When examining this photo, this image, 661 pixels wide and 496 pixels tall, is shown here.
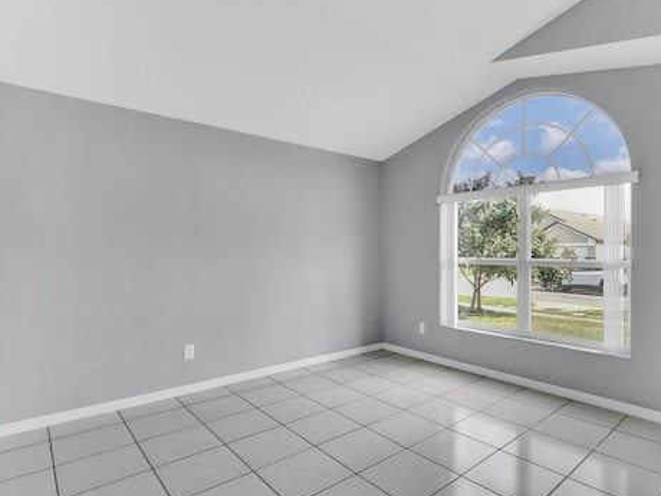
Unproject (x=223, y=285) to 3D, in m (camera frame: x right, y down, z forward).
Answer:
(-0.95, 0.35, 3.89)

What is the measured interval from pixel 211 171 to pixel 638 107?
3504mm

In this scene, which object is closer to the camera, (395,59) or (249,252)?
(395,59)

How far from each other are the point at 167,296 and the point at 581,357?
11.4 feet

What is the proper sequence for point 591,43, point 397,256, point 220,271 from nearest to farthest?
point 591,43 < point 220,271 < point 397,256

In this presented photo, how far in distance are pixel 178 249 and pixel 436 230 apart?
2.55 metres

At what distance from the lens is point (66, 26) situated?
8.56 ft

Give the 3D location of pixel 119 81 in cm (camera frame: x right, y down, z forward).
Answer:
(-146, -118, 311)

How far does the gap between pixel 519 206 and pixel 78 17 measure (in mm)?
3510

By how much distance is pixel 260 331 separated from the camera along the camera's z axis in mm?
4095

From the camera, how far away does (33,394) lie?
308 centimetres

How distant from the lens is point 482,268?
4088 mm

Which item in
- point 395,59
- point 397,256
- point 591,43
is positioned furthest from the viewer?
point 397,256

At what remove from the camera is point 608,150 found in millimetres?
3038

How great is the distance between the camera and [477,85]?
142 inches

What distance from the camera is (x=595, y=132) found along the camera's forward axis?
10.2 ft

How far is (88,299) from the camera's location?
10.7 feet

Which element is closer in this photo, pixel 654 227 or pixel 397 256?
pixel 654 227

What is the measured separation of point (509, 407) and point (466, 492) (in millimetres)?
1254

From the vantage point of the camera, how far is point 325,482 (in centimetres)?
220

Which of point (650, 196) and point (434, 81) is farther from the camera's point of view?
point (434, 81)

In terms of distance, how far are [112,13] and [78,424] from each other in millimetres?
2711

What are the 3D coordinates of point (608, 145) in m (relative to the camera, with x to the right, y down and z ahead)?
(2.24, -0.82, 3.04)
